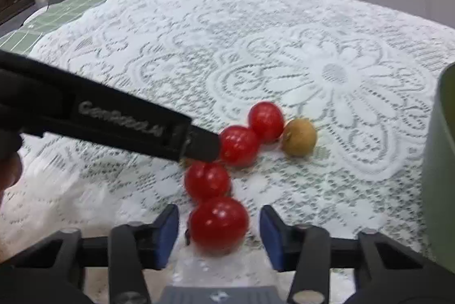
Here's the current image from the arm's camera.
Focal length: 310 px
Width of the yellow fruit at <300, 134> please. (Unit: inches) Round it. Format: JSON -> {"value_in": 1}
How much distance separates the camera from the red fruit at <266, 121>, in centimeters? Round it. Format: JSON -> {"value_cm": 22}
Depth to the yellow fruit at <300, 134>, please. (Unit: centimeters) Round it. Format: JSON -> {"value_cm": 21}
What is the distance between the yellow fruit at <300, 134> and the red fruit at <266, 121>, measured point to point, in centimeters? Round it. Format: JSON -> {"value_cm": 3}
